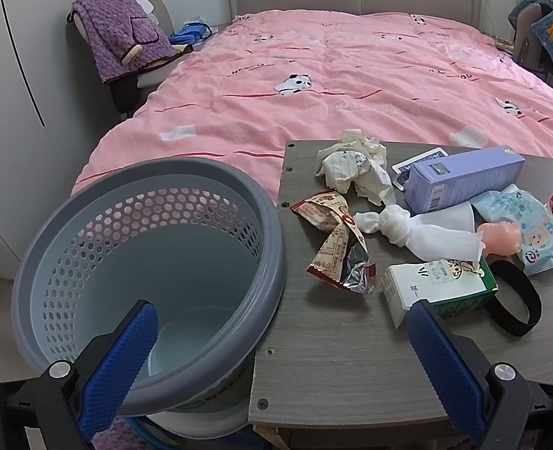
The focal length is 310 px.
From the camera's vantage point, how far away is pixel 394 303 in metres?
0.196

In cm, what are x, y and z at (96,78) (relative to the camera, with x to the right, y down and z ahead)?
(-101.3, -81.9, 139.5)

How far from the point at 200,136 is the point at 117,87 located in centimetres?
102.4

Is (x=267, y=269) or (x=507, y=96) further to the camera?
(x=507, y=96)

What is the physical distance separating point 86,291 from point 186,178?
186 millimetres

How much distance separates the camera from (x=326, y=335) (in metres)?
0.204

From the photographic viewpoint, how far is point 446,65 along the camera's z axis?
0.853 metres

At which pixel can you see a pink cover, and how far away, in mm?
(357, 92), 639 mm

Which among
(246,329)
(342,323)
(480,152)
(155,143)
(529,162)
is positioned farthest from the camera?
(155,143)

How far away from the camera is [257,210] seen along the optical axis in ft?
0.853

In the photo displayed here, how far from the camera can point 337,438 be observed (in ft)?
1.267

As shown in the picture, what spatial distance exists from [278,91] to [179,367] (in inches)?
25.37

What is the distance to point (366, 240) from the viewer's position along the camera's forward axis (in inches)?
10.22

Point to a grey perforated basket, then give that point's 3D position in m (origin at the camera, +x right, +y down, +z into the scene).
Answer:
(160,254), at (-0.155, 0.039, 0.395)

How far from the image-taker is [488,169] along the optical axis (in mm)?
250

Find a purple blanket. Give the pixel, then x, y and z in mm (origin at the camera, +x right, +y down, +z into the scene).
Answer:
(122, 31), at (-690, -857, 1066)

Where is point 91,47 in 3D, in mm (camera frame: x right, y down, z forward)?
(-821, -779, 1033)

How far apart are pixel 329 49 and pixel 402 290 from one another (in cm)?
103.3

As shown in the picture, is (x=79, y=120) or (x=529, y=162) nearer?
(x=529, y=162)

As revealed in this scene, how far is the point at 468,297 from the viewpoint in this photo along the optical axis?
7.11 inches
